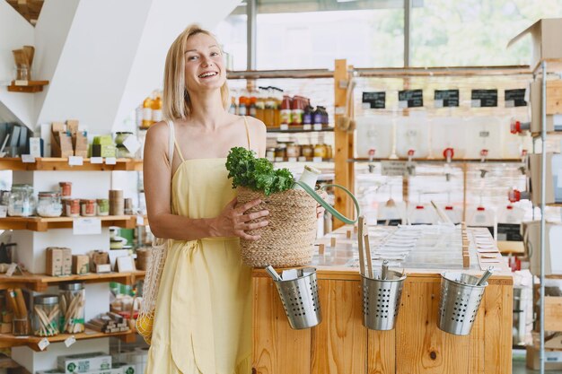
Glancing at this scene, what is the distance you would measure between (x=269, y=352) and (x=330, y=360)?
17 cm

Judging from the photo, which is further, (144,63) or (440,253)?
(144,63)

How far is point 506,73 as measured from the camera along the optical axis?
5.55 metres

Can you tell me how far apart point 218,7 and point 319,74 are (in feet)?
4.42

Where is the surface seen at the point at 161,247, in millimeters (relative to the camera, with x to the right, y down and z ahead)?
(-368, 188, 2283)

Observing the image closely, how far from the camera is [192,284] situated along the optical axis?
2125 mm

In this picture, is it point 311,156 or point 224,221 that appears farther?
point 311,156

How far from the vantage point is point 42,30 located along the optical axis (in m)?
4.46

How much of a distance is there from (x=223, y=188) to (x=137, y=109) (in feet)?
13.2

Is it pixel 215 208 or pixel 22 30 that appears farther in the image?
pixel 22 30

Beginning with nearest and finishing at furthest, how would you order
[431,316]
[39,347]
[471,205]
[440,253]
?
1. [431,316]
2. [440,253]
3. [39,347]
4. [471,205]

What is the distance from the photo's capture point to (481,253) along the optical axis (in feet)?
8.27

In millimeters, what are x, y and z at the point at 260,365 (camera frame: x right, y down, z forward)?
(-57, 506, 2104)

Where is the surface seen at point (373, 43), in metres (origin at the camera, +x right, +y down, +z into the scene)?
(0.84, -1.31, 6.75)

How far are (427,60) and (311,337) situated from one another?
16.3ft

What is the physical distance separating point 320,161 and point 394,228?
85.3 inches

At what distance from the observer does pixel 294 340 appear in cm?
208

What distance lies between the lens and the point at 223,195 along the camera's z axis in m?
2.14

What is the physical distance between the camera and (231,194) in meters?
2.14

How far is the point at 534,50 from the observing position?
4.59 m

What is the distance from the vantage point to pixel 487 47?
6.47 meters

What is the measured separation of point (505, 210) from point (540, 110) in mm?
1304

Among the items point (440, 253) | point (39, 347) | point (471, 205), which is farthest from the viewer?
point (471, 205)
